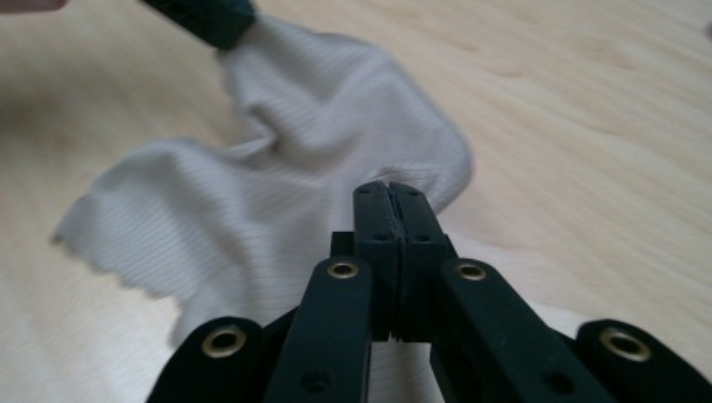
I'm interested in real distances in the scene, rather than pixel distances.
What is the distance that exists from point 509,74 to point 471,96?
1.35 inches

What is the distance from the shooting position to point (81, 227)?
163mm

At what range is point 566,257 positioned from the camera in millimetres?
164

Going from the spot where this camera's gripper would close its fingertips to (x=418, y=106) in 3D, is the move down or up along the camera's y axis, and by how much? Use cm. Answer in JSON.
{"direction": "up", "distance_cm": 5.2}

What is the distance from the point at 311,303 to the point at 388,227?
0.099ft

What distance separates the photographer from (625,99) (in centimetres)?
21.8

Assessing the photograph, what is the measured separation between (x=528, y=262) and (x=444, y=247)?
0.102 meters

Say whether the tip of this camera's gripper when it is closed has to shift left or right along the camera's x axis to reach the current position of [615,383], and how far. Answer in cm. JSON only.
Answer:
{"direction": "right", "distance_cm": 2.9}

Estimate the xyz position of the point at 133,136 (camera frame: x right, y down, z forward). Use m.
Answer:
(-0.118, -0.034, 0.193)

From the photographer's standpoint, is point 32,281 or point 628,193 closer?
point 32,281

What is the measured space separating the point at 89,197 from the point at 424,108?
163 millimetres

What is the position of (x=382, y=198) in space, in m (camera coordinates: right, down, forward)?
(0.007, -0.001, 0.103)

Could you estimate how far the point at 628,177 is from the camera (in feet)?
0.619

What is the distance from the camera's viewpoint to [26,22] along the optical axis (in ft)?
0.784

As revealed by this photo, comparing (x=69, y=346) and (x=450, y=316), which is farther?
(x=69, y=346)

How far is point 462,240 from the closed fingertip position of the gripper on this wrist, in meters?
0.069

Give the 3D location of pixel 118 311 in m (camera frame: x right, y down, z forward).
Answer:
(-0.096, 0.045, 0.147)

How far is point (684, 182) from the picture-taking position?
188 millimetres

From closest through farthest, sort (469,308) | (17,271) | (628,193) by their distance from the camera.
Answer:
1. (469,308)
2. (17,271)
3. (628,193)

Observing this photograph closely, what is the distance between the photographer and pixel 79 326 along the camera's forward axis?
5.65 inches

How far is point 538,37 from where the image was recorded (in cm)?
24.7

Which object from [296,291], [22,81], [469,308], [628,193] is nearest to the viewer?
[469,308]

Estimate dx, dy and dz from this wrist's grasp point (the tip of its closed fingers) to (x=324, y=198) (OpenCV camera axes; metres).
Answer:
(-0.022, -0.008, 0.050)

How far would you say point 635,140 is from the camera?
0.202 m

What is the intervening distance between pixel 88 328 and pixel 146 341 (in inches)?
0.98

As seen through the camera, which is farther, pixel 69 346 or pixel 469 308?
pixel 69 346

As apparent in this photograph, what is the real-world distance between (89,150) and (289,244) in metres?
0.126
